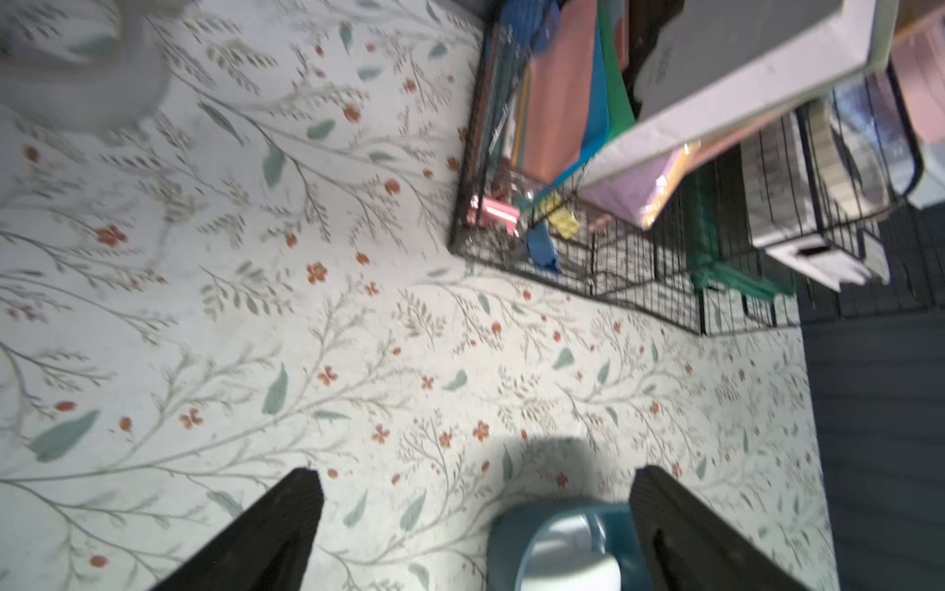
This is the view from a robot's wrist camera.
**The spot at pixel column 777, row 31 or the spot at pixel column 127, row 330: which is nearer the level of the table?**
The spot at pixel column 127, row 330

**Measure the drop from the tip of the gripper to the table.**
20.0 centimetres

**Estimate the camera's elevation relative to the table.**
29.4 centimetres

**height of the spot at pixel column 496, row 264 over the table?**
0.0 centimetres

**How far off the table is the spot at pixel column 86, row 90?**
3.7 centimetres

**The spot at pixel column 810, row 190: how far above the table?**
20.5 centimetres

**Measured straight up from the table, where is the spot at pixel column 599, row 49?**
11.7 centimetres

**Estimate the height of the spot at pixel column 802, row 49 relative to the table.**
24.0 centimetres

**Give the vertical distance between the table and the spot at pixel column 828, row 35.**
25.0 centimetres

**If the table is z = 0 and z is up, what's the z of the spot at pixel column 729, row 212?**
14.3 centimetres

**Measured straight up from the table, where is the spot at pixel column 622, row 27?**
13.5 centimetres

